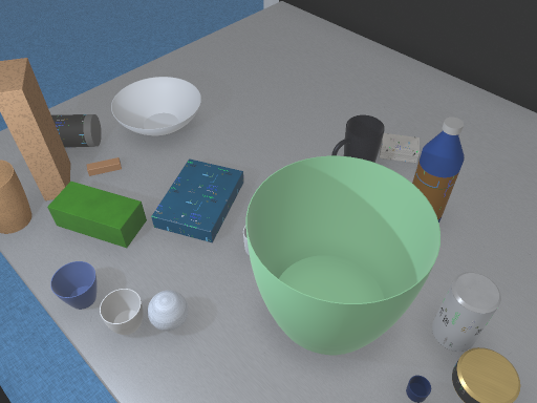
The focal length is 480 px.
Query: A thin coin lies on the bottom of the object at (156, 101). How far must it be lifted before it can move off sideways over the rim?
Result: 0.061 m.
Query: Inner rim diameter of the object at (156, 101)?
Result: 0.194 m.
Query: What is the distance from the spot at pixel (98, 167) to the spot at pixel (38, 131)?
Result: 0.170 m.
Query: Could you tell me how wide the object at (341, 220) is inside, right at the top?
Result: 0.252 m.
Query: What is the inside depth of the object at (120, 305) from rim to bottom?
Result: 0.048 m.
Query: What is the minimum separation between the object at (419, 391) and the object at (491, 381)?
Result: 0.039 m.
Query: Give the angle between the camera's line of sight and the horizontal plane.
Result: 47 degrees.
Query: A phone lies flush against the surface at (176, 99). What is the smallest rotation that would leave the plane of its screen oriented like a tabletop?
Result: 42 degrees.
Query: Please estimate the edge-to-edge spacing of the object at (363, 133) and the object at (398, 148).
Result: 0.010 m.
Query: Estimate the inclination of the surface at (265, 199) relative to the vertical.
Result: 3 degrees.
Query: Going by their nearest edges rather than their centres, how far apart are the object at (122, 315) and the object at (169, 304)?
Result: 0.007 m.
